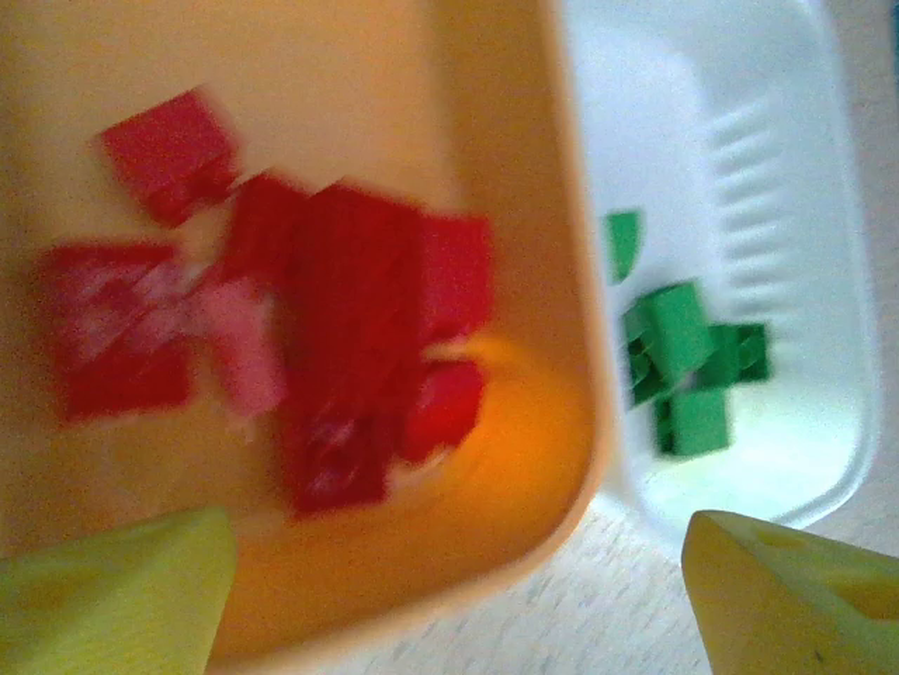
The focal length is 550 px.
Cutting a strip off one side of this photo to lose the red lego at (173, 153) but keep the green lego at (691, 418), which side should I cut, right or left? left
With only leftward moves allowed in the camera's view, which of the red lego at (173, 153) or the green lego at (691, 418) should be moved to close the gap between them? the green lego
